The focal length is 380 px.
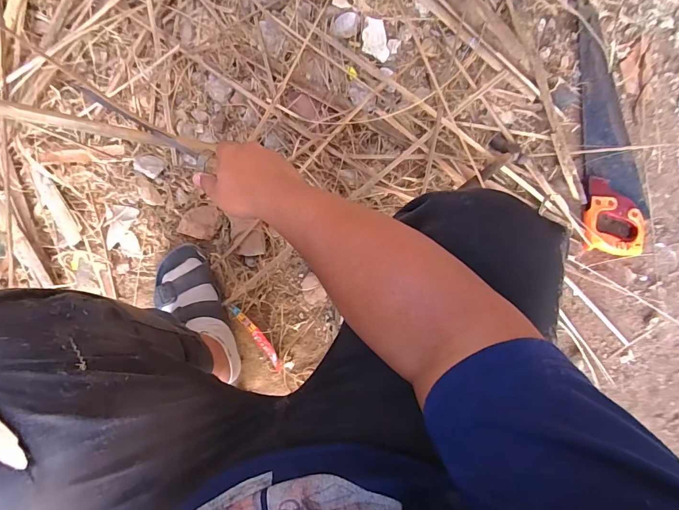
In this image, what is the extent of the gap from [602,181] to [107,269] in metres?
0.969

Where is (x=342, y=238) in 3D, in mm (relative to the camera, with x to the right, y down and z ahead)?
(2, -13, 304)

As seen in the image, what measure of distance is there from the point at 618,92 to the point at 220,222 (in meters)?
0.858

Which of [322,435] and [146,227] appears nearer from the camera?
[322,435]

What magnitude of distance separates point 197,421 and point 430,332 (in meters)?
0.242

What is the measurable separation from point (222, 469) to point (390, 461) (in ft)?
0.501

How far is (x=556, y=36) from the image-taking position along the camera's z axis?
807mm

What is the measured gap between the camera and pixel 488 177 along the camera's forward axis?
72.9 centimetres

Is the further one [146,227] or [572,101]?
[572,101]

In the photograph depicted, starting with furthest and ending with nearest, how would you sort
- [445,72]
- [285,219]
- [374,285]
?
[445,72] > [285,219] > [374,285]

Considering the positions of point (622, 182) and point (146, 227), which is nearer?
point (146, 227)

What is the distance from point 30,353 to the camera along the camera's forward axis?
29.6 centimetres

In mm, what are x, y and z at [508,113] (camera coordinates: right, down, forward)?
(341, -285, 775)

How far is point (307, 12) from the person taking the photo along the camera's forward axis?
2.440ft

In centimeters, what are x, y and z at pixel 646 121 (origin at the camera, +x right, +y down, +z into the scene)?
(64.3, -28.0, 80.8)

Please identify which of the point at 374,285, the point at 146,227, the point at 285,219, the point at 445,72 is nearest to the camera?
the point at 374,285

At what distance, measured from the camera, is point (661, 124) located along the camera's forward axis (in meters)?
0.809

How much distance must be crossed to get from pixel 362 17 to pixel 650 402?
952 millimetres

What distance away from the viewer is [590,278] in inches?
29.94

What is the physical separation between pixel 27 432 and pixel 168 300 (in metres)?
0.388

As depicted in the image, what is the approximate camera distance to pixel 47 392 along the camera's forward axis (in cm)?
29.3

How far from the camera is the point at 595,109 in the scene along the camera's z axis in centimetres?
78.0

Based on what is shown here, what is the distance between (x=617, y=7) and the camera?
804 millimetres
